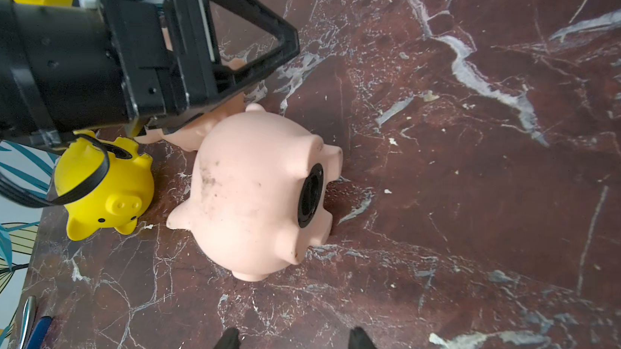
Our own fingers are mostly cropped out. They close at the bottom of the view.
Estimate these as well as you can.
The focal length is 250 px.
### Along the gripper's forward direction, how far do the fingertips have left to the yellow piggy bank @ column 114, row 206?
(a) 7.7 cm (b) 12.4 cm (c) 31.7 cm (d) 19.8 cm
d

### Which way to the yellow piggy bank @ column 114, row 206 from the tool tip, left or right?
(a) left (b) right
a

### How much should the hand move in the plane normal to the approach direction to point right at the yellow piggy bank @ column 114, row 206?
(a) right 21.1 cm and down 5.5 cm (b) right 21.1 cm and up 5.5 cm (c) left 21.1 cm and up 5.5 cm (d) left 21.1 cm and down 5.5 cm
d

